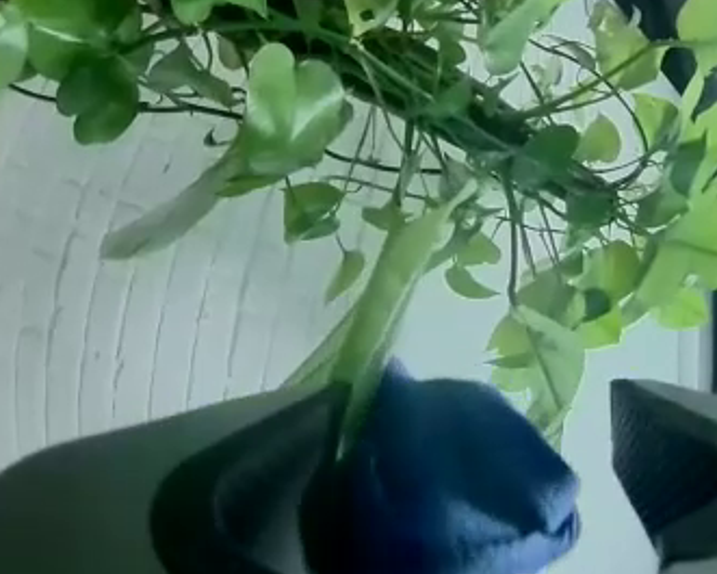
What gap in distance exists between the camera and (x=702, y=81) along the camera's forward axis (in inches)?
8.28

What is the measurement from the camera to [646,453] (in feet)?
0.193

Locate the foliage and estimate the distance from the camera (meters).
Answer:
[451,107], 0.276 meters

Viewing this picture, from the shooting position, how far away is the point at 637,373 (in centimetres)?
98.6

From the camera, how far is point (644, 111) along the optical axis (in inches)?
12.95

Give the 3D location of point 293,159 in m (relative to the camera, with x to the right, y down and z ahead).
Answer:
(-0.049, -0.087, 0.229)

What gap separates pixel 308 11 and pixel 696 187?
487mm

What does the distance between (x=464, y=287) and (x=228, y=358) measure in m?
0.452

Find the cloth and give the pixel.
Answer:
(438,510)

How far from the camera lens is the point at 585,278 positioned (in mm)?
461

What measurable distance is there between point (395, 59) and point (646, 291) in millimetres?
377

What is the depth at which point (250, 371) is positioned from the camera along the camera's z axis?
0.655 meters

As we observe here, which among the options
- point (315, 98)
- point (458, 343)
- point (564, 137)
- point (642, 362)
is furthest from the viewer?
point (642, 362)

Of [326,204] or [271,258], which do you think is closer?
[326,204]

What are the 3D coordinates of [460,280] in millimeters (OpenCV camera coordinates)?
(145, -7, 465)

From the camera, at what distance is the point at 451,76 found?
254 mm

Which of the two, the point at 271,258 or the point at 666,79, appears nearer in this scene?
the point at 271,258

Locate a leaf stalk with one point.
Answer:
(373,304)

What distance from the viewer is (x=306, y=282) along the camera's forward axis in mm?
680

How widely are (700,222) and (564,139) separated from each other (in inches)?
7.58
